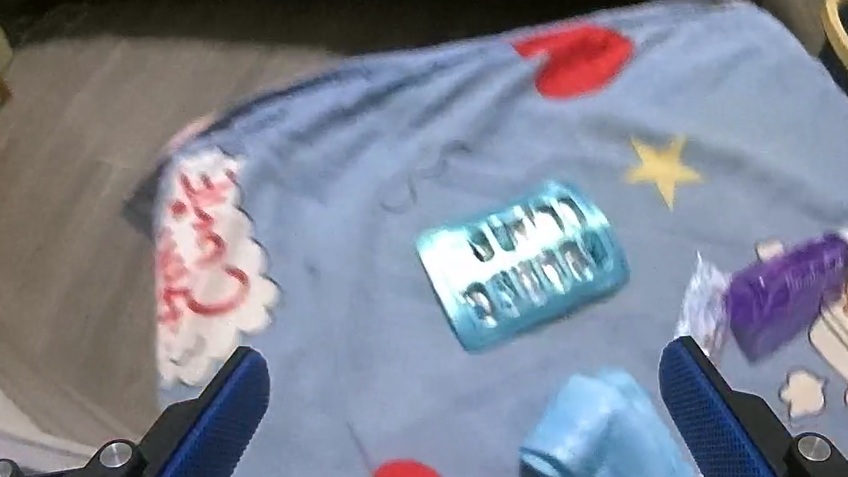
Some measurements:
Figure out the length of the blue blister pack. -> 3.9 inches
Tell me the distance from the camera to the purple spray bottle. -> 8.1 inches
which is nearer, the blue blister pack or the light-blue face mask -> The light-blue face mask
